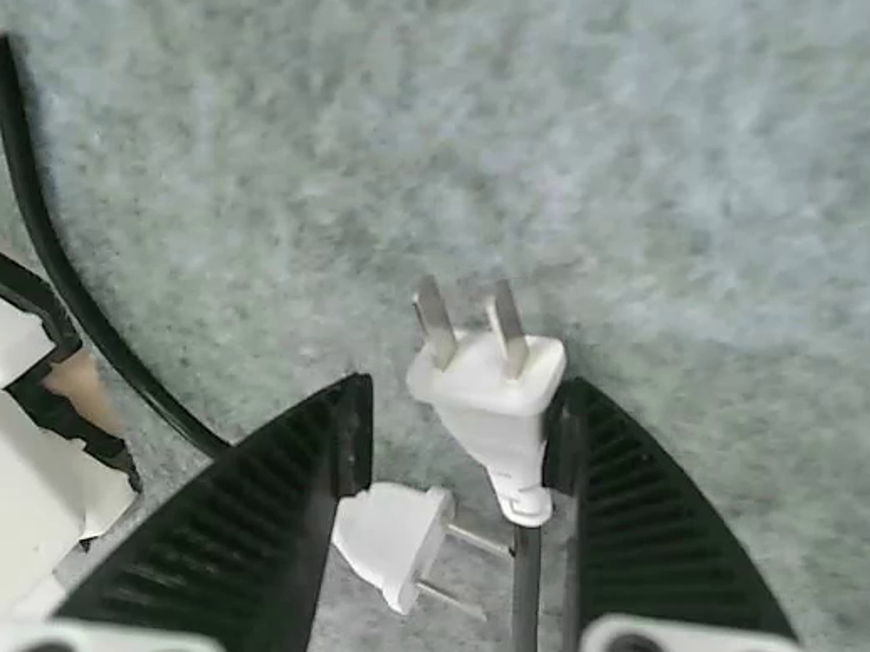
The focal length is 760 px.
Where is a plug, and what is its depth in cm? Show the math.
Location: (390, 530)
Endpoints: (381, 592), (454, 515)
Size in pixels = sqrt((454 - 381)^2 + (592 - 515)^2) = 106 px
True size ≈ 2.1 cm
Distance = focal length * true size / size in pixels = 760 * 2.1 / 106 = 15.1 cm
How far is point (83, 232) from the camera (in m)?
0.158
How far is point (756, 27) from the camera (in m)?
0.087
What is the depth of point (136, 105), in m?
0.132
